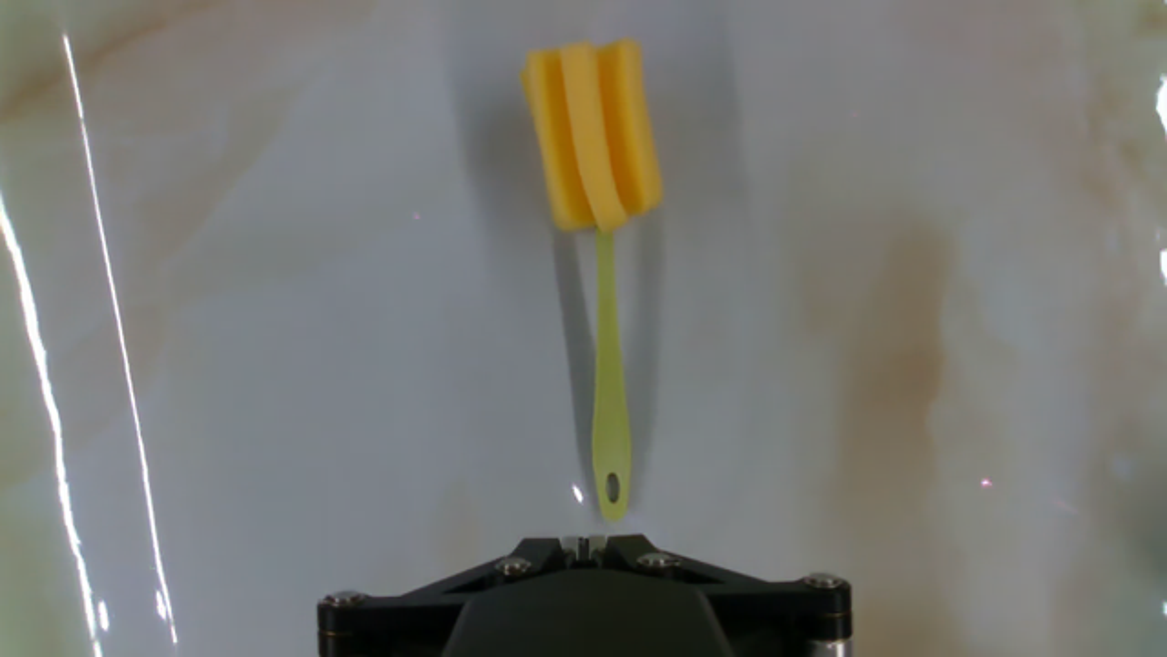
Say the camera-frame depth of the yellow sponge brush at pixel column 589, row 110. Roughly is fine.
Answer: 32 cm.
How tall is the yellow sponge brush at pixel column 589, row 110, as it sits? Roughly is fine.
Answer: 4 cm.
